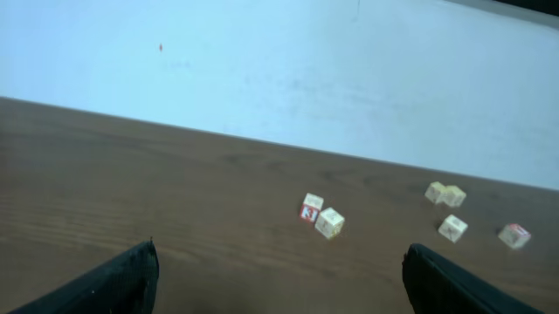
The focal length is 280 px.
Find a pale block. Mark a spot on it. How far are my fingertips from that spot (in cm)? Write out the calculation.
Where the fingertips would meet: pixel (279, 257), depth ≈ 9.5 cm
Pale block: pixel (515, 235), depth ≈ 49.8 cm
Ahead = object depth − fingertip depth = 49.8 − 9.5 = 40.3 cm
Right of the fingertips ≈ 41.6 cm
Down from the fingertips ≈ 10.5 cm
Distance = √(ahead² + right² + down²) = √(40.3² + 41.6² + 10.5²) = 58.9 cm
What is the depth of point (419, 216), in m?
0.53
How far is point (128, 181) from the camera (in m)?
0.45
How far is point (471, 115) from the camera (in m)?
0.64
